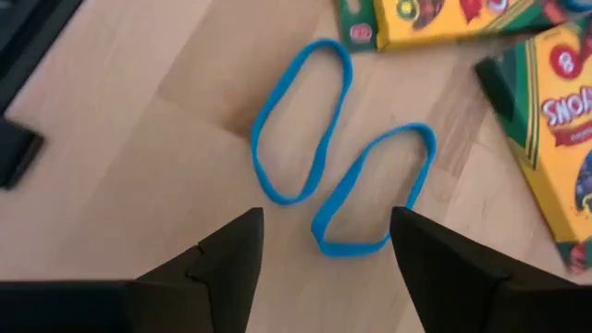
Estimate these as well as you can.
### How far is the yellow-and-green crayon box at column 416, row 21 from my fingertips?
Options: 177 millimeters | 99 millimeters
99 millimeters

